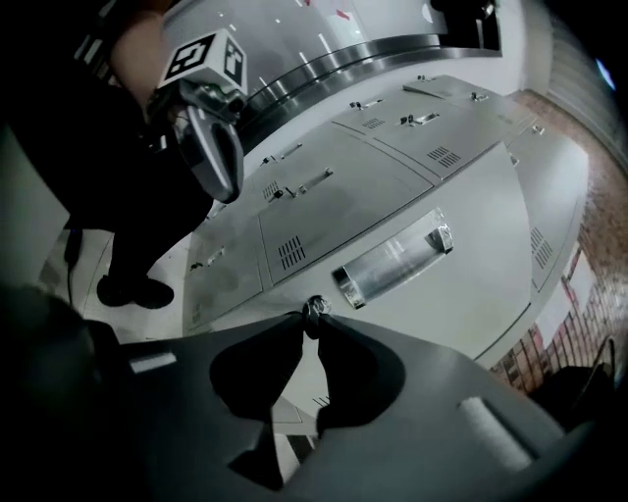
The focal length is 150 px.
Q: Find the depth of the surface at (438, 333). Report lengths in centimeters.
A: 16.8
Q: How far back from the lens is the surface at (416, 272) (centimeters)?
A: 21.7
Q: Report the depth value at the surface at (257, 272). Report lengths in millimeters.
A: 366
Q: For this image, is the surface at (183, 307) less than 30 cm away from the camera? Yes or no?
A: no
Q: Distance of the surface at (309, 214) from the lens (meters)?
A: 0.365
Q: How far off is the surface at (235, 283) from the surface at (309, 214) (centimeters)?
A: 28.7
